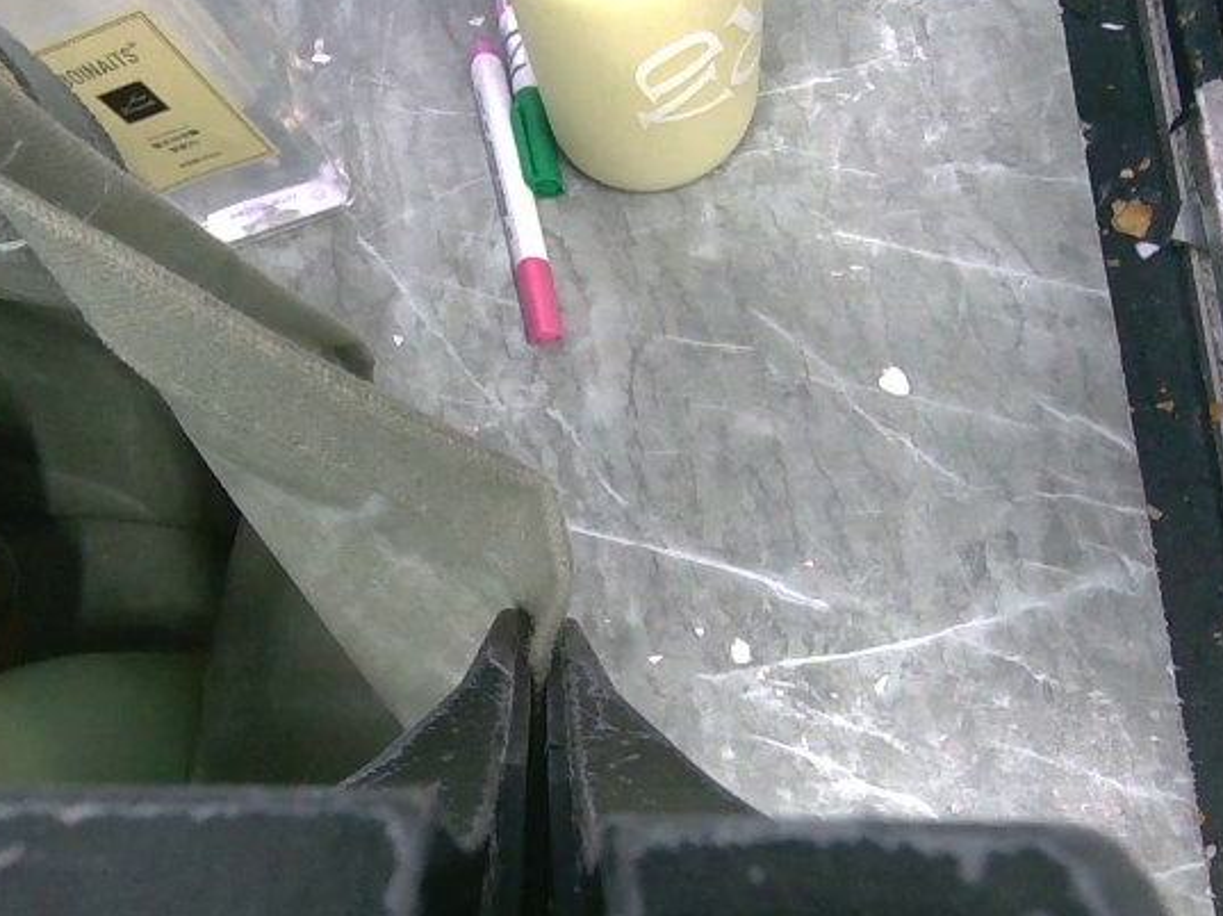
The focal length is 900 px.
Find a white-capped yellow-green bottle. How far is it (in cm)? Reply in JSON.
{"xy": [643, 60], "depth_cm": 25.1}
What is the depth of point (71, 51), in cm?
24.5
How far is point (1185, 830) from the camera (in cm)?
27.1
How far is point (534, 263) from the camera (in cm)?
32.5
